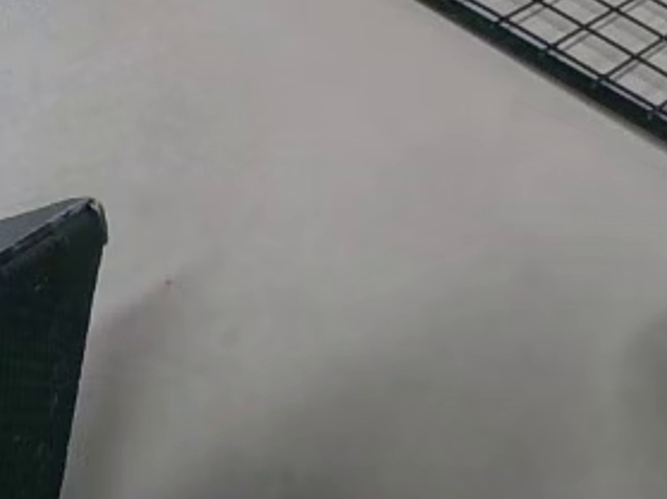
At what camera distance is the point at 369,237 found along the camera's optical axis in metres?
0.153

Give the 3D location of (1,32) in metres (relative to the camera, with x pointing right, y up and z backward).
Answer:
(-0.064, 0.042, -0.177)

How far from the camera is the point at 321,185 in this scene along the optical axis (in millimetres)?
160

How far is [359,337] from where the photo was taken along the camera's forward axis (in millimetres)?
139

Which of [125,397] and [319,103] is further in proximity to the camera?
[319,103]

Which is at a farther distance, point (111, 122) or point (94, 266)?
point (111, 122)

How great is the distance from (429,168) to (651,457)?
62 millimetres

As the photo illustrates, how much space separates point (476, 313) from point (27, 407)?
0.078 meters

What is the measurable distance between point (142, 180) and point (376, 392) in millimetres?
53

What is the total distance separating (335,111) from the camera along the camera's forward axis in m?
0.174

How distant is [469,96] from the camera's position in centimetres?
18.3

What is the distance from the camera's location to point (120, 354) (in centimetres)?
13.1

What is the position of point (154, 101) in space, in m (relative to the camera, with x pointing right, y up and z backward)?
(-0.032, 0.027, -0.170)

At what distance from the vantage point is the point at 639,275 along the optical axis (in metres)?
0.155

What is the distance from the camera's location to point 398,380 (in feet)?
0.442

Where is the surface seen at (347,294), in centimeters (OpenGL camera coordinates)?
(0.2, -0.7, -14.4)

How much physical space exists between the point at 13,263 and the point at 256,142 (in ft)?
0.286

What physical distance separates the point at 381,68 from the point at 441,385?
0.075m

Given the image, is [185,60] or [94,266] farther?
[185,60]

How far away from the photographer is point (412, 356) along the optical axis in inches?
5.44
